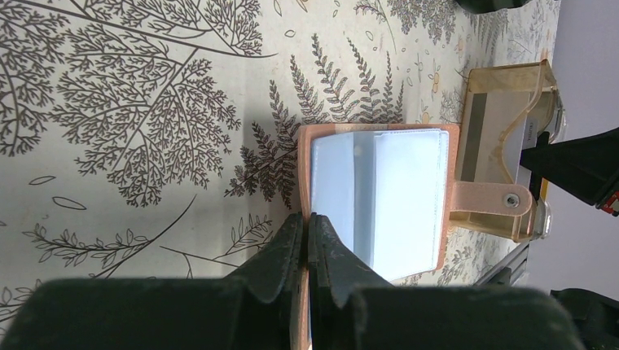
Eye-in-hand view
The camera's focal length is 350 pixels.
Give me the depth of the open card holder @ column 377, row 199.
~0.199 m

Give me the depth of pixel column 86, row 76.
~0.103 m

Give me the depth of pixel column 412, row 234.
~0.223 m

